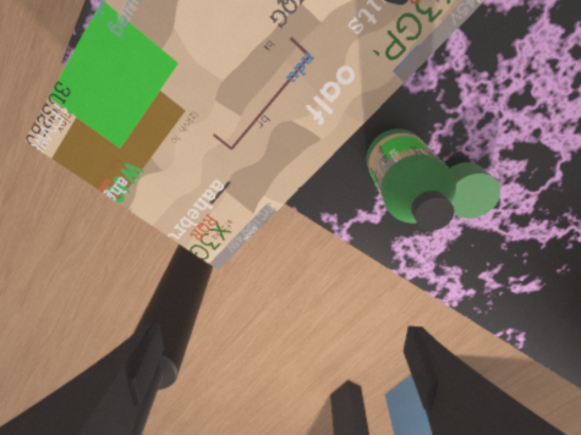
left/right shift for the bottle	Right: 10.5 cm.
left or right from the fingertips to the cap	Right.
hand move to the spot at pixel 555,53	Right: 26.0 cm / up: 8.3 cm / forward: 28.0 cm.
closest to end effector among the spot at pixel 420,221 and the spot at pixel 499,88	The spot at pixel 420,221.
estimated depth of the cap	38.8 cm.
